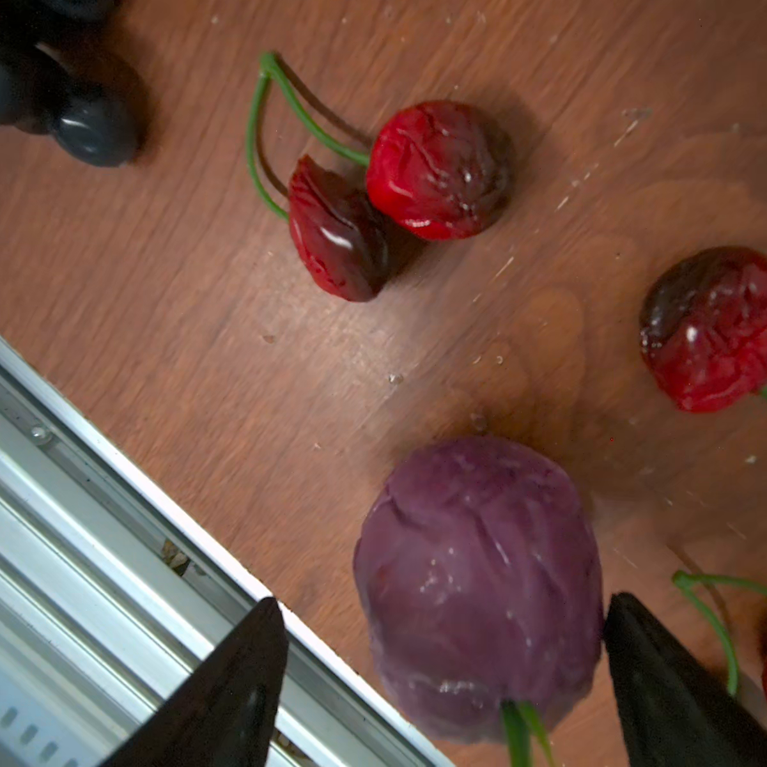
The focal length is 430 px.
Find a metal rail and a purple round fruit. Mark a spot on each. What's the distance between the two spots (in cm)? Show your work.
Metal rail: at (55, 465), depth ≈ 16.3 cm
Purple round fruit: at (477, 583), depth ≈ 7.4 cm
Offset across the image ≈ 15.4 cm
Depth offset = 16.3 - 7.4 = 8.9 cm
Total distance = sqrt(offset across the image^2 + depth offset^2) = sqrt(15.4^2 + 8.9^2) = 17.8 cm
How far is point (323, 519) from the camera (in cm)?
13.8
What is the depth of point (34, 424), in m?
0.165
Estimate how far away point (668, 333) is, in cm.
9.2
